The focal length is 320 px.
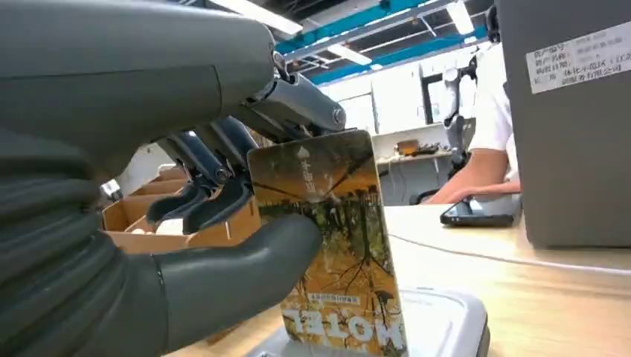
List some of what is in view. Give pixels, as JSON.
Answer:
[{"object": "sensor", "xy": [446, 327]}, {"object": "card", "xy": [335, 246]}]

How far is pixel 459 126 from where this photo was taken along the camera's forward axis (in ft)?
6.01
